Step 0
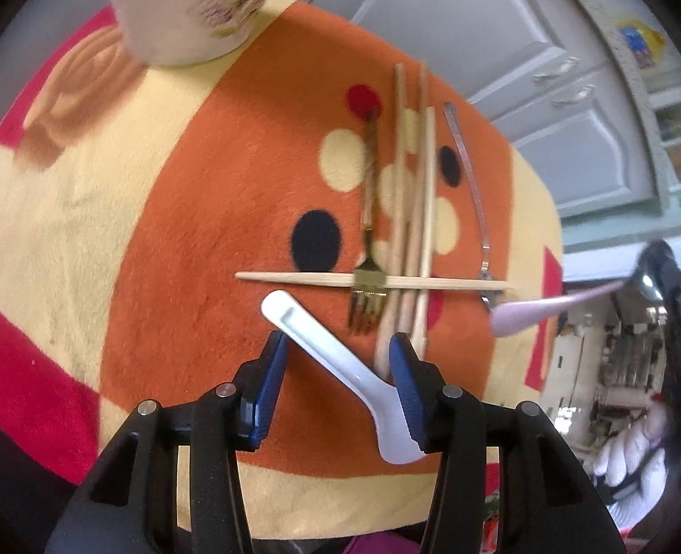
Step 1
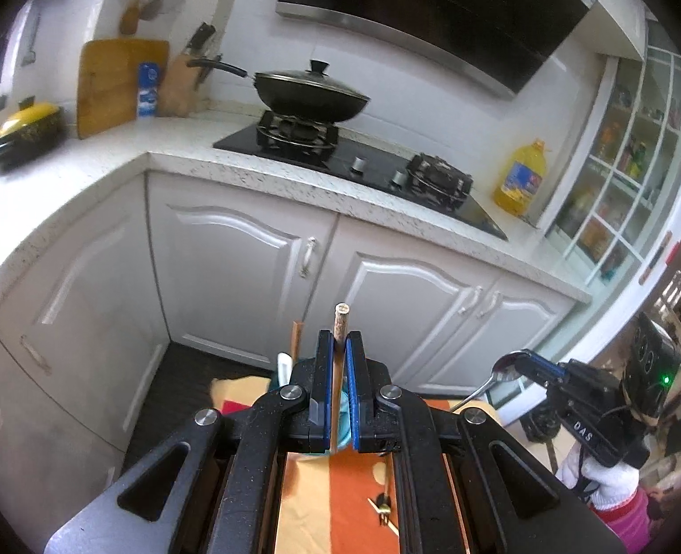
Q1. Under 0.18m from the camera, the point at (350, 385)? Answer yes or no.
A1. yes

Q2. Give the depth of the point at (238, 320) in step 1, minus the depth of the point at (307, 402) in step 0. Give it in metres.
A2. 0.630

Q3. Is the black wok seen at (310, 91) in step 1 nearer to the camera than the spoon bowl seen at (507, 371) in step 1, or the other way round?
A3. spoon bowl

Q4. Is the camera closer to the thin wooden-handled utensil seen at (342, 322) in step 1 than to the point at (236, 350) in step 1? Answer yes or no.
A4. yes

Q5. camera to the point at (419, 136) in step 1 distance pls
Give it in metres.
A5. 0.931

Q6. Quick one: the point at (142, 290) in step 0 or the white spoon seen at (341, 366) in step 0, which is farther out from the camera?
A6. white spoon seen at (341, 366) in step 0

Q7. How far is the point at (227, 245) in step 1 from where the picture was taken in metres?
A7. 0.592

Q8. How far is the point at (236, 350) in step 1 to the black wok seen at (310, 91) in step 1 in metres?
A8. 0.812

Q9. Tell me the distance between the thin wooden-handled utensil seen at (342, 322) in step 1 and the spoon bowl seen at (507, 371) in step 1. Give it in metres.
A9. 0.197

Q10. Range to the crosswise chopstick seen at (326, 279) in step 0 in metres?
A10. 0.136

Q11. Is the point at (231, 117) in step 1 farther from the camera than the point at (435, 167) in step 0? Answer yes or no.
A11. yes

